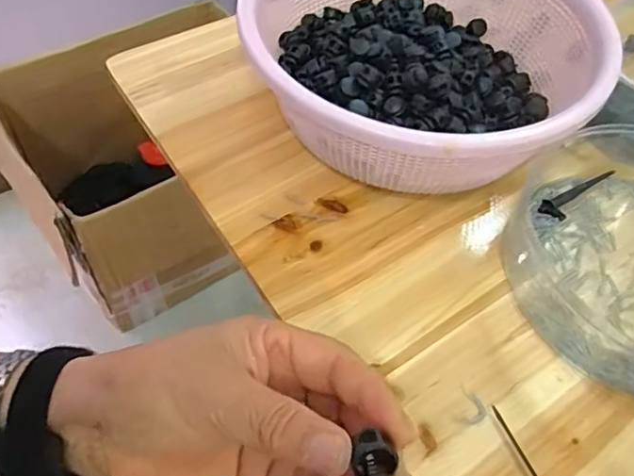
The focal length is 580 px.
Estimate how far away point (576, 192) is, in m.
0.457
